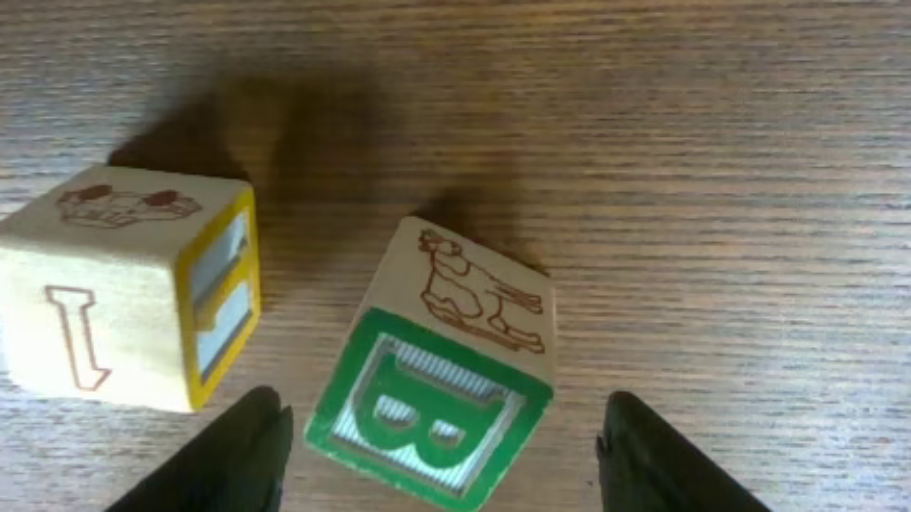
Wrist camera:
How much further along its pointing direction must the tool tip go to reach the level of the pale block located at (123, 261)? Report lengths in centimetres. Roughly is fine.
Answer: 1 centimetre.
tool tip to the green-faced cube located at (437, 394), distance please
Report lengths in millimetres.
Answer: 4 millimetres.
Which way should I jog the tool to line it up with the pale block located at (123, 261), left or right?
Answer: Left.
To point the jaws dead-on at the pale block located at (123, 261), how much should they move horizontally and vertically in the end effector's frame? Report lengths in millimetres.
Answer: You'd move 45 millimetres left and 20 millimetres up.
